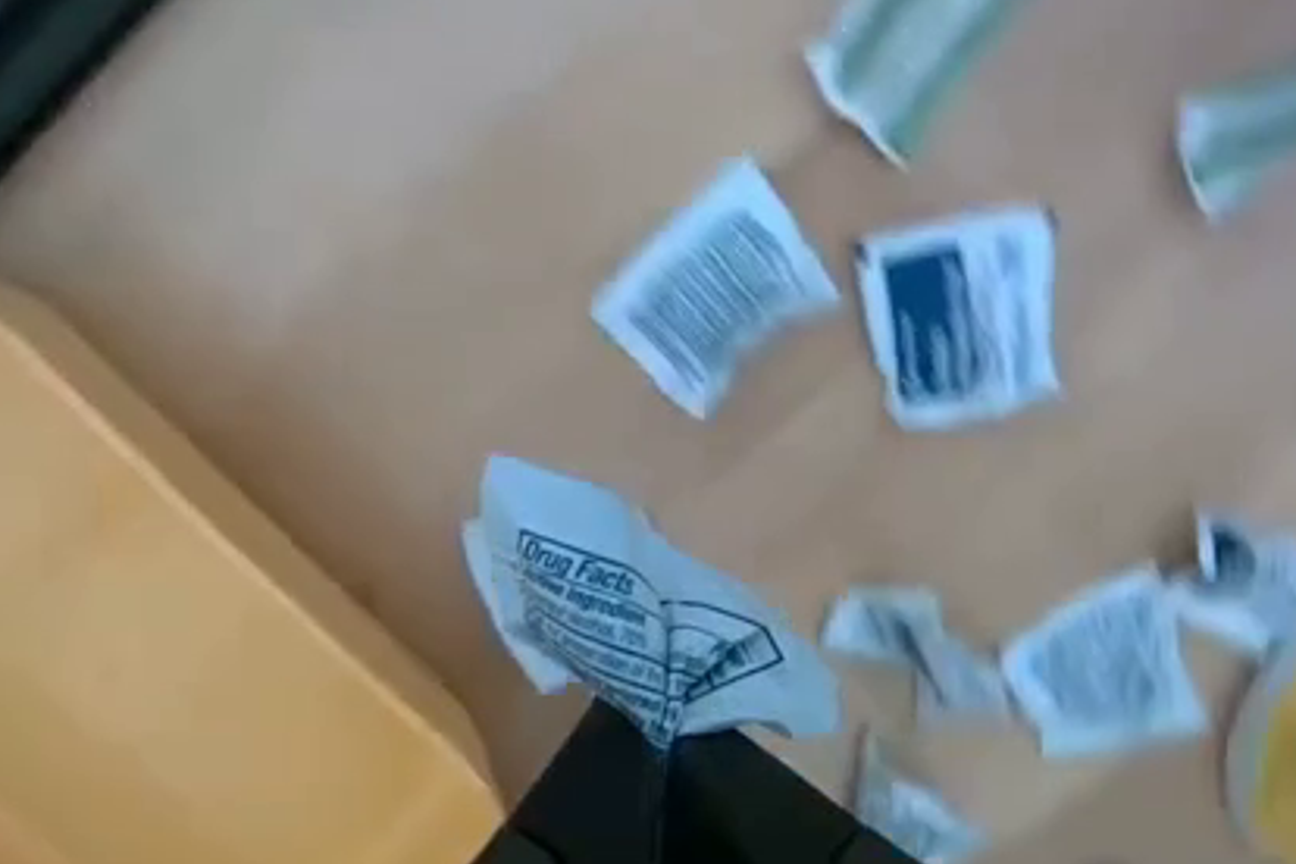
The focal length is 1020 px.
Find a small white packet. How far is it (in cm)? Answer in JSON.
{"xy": [724, 280], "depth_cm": 23.0}
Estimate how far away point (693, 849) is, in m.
0.083
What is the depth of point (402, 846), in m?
0.270
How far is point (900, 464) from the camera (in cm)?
24.7
